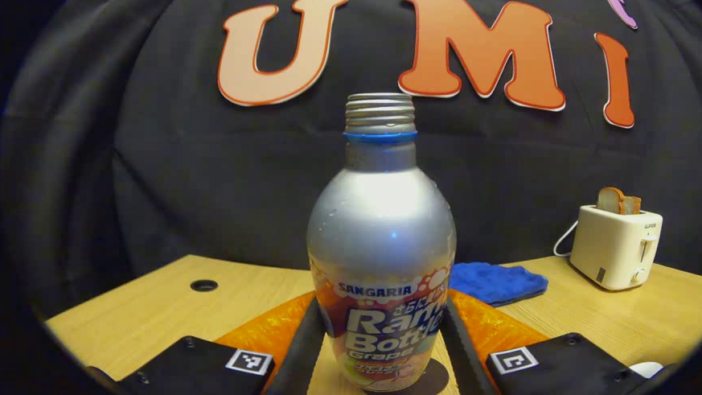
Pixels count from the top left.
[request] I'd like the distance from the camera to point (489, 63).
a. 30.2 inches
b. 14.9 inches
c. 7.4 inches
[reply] b. 14.9 inches
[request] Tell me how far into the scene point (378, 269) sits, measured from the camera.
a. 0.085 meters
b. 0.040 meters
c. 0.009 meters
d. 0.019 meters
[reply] a. 0.085 meters
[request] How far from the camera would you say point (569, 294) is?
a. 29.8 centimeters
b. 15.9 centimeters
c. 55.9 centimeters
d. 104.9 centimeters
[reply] a. 29.8 centimeters
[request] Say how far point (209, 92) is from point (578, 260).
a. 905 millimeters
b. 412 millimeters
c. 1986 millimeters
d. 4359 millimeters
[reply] a. 905 millimeters
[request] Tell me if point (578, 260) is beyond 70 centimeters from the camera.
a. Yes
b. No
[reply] b. No
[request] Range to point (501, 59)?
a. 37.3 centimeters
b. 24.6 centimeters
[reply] a. 37.3 centimeters
